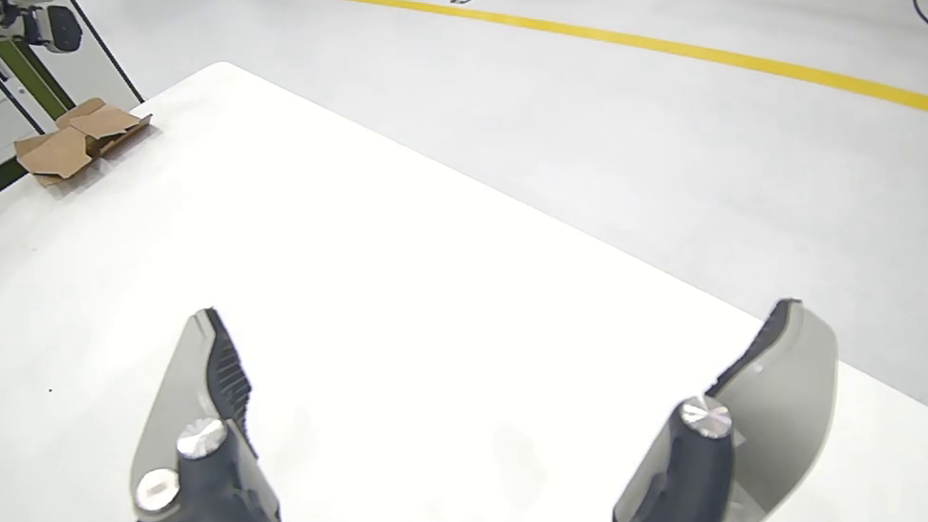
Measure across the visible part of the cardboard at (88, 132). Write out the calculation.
True size: about 14.0 cm
Edges: (25, 169), (124, 112)
Size in pixels = sqrt((124 - 25)^2 + (169 - 112)^2) = 114 px
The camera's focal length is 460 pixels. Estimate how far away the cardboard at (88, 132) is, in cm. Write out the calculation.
Distance = focal length * true size / size in pixels = 460 * 14.0 / 114 = 56.5 cm
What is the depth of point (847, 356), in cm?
85.1
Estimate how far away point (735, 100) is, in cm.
146.2
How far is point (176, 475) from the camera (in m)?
0.078
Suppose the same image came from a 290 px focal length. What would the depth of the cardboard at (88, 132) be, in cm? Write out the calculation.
Distance = focal length * true size / size in pixels = 290 * 14.0 / 114 = 35.6 cm
